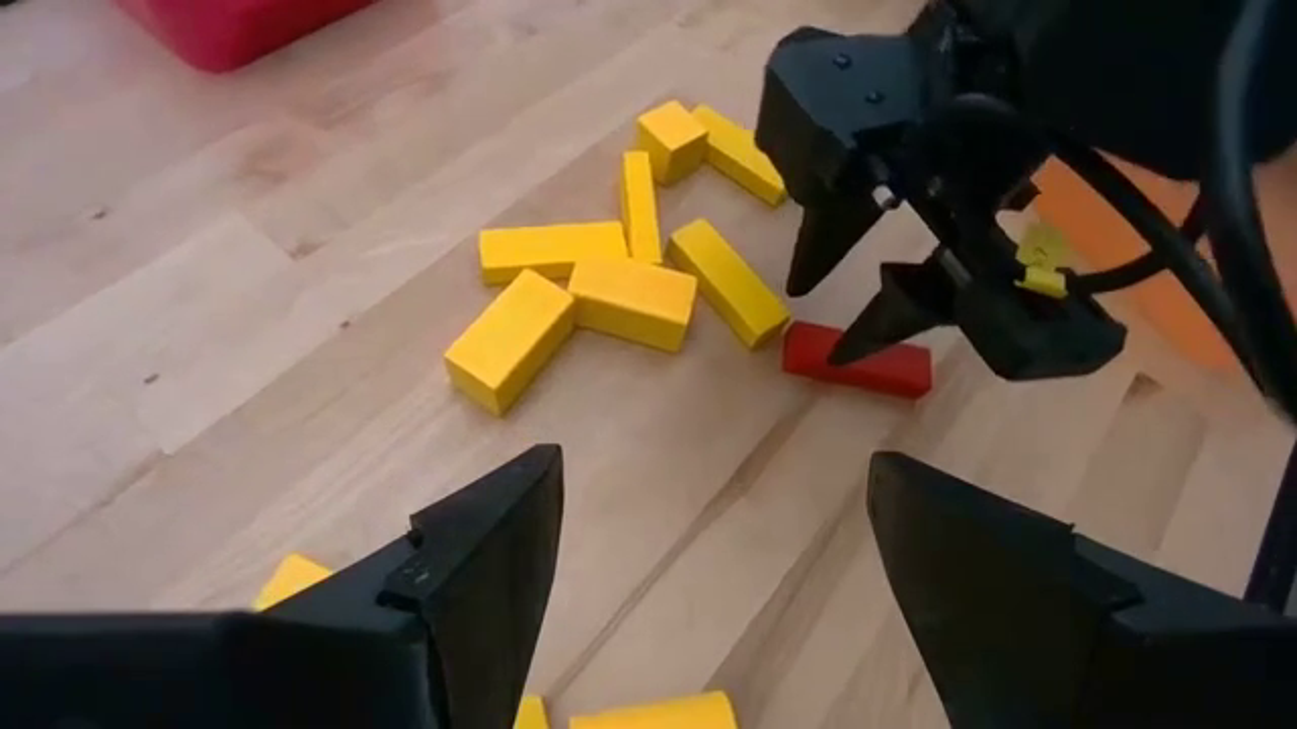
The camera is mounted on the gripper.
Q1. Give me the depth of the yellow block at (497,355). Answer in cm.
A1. 29 cm

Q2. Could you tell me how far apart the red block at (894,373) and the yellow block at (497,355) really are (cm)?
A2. 20 cm

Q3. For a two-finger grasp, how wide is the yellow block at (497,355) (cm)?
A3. 4 cm

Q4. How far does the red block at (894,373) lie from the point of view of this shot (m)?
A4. 0.34 m

